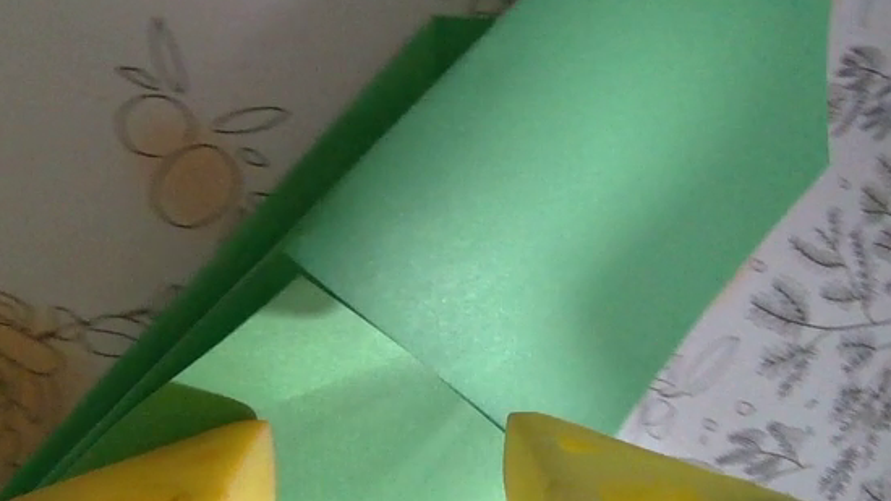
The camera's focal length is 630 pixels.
What lateral and vertical jog brings the TCP onto the line toward the green paper at (551, 216)? Answer in centimeters. Answer in JSON. Positive means right and up.
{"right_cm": 2.9, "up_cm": 2.2}
I want to know how far the green paper at (551, 216) is from the camera. Answer in centimeters. Answer in JSON.
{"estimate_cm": 11.4}
